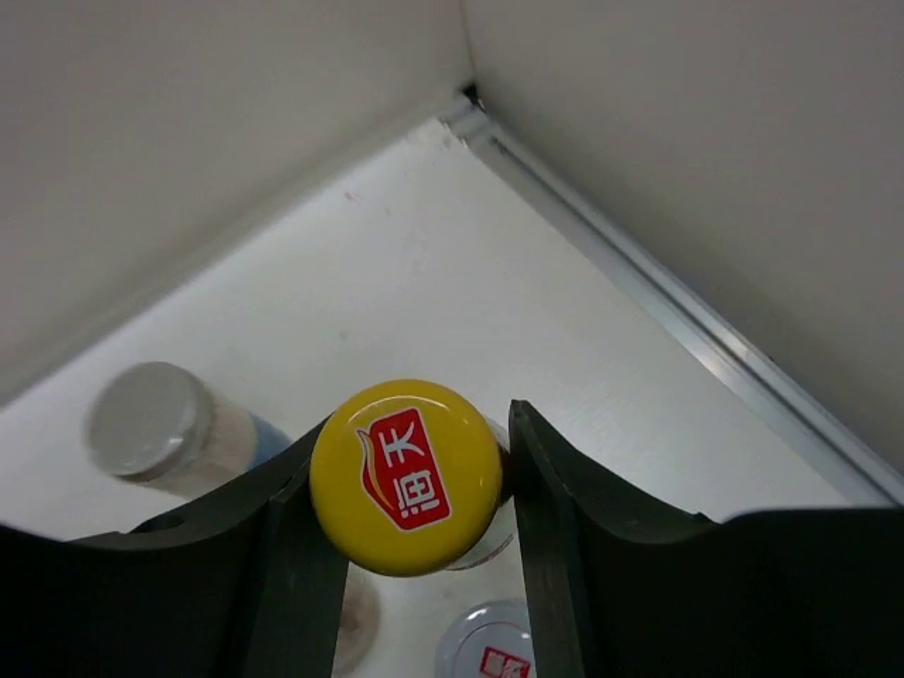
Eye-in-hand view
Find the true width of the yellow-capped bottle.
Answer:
Probably around 34mm.
